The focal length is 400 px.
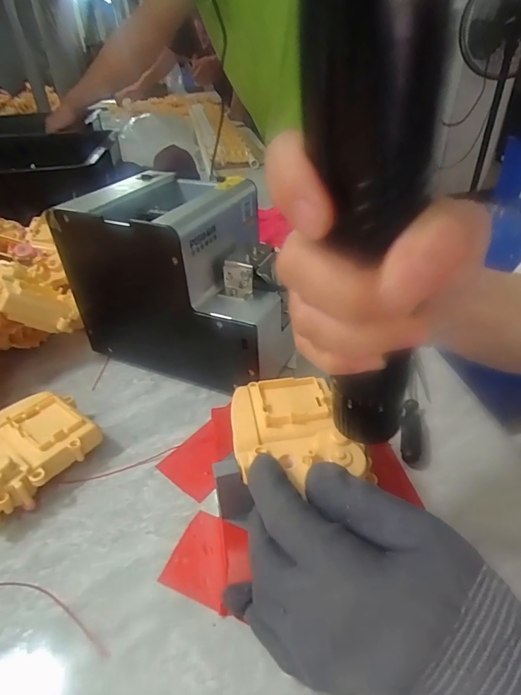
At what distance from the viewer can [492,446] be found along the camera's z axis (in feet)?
0.955

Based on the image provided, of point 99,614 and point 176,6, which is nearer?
point 99,614

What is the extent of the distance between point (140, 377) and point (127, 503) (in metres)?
0.132

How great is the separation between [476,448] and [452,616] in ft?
0.553

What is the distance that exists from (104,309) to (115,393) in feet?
0.272

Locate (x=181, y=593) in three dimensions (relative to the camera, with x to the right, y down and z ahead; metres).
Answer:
(-0.044, 0.137, 0.225)

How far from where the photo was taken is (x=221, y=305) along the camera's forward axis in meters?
0.313

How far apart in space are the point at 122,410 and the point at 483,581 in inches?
11.03

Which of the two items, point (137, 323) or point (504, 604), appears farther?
point (137, 323)

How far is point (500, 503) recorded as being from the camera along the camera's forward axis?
0.258 meters

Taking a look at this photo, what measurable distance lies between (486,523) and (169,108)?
2219 millimetres

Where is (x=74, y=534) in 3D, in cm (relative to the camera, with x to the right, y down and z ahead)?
(-11.7, 11.8, 25.5)

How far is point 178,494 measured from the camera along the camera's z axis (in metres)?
0.275

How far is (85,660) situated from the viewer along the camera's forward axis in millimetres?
201

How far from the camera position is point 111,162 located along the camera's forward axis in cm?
74.6

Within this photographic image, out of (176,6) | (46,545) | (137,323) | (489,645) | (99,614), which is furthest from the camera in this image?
(176,6)

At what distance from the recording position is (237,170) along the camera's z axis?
984 millimetres

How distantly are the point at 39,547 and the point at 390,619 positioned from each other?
0.210 meters

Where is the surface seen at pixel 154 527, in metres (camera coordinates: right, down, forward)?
(-0.067, 0.114, 0.257)

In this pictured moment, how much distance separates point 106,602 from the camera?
0.223 m

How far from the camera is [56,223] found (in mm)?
316

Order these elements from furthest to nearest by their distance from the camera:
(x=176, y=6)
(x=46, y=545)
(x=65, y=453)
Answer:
(x=176, y=6), (x=65, y=453), (x=46, y=545)

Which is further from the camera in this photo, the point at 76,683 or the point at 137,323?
the point at 137,323
